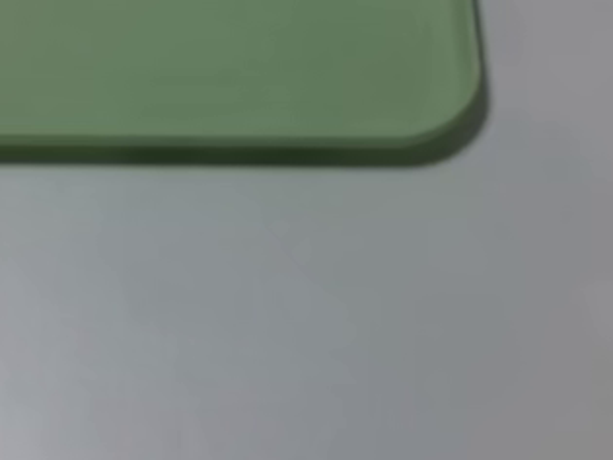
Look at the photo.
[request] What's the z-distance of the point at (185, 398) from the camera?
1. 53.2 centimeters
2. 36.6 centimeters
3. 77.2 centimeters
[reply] 2
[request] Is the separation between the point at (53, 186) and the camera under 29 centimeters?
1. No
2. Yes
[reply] 1
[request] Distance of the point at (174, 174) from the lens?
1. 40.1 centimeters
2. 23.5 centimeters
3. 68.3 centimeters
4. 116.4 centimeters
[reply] 1
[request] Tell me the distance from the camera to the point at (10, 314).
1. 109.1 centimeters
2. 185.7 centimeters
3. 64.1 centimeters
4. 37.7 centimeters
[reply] 4
